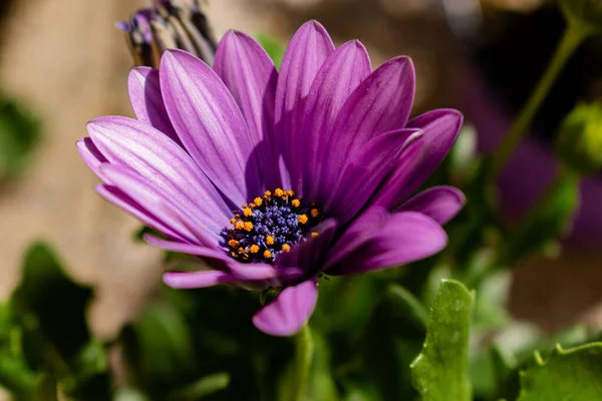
<question>What's the distance from my viewpoint to the flower disc floret (cm)? Just the number.</question>
<answer>16.6</answer>
<question>Please tell me the depth of the purple petal at (298, 89) as seen from the camera. [cm] Just the number.</question>
<answer>14.9</answer>
<question>What depth would a depth sensor at the camera report for point (171, 225) (cm)? Just the number.</question>
<answer>13.9</answer>
<question>Tell me the distance from the viewpoint to the osteospermum flower at (279, 165). [cm] Just the number.</question>
<answer>16.0</answer>
<question>For this image, determine the depth of point (586, 7). [cm] Just the number.</question>
<answer>17.0</answer>
<question>depth from camera for point (311, 150)
[cm] Just the number.</question>
<answer>15.4</answer>
<question>How far does the camera sit from point (185, 91) (cm)? Just the number.</question>
<answer>14.8</answer>
<question>Tell me how far it is between the osteospermum flower at (279, 165) and the purple petal at (298, 89). [cm] Just the number.</question>
<answer>1.5</answer>
